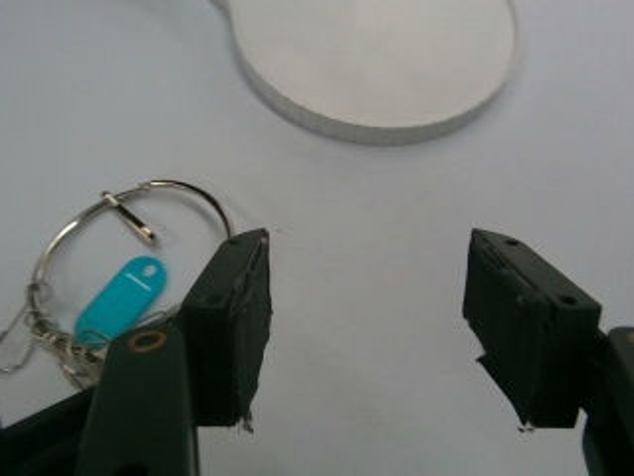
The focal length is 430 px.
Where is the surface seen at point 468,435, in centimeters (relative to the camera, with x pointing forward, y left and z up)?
(17.9, -6.4, -8.3)

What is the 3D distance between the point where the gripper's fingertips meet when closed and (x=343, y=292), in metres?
0.091

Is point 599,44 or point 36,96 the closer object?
point 36,96

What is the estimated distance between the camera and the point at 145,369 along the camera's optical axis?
6.2cm

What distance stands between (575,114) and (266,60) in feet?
0.585

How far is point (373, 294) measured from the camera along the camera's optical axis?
20.1 cm

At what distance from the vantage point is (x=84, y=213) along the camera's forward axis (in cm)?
21.1

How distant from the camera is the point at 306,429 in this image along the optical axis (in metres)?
0.179

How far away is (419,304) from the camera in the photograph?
0.655 feet

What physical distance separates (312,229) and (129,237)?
0.087 meters

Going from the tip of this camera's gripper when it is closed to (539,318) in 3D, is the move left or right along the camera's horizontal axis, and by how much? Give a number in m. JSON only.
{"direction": "right", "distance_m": 0.024}

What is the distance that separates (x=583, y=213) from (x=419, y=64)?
0.389 ft

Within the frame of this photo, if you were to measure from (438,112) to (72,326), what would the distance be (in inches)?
8.03

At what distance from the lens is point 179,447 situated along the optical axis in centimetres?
5.0

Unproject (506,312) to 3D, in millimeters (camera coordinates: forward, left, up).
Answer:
(81, -36, -14)

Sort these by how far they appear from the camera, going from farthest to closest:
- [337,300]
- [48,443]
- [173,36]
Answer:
[173,36]
[337,300]
[48,443]

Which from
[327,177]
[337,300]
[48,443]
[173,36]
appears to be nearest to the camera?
[48,443]

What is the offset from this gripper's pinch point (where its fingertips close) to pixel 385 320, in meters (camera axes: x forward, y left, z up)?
(0.085, -0.019, -0.031)

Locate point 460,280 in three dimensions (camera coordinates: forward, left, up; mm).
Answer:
(204, -69, -20)

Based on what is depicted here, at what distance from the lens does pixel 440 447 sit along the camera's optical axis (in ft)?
0.582

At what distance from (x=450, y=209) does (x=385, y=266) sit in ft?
0.154

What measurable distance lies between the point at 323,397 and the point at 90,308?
10.9 centimetres

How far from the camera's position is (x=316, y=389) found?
18.5cm

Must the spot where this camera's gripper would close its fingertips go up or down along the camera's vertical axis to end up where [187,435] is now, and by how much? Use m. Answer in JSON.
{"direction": "down", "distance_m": 0.017}

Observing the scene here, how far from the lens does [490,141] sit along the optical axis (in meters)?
0.233

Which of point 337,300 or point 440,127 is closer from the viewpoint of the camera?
point 337,300
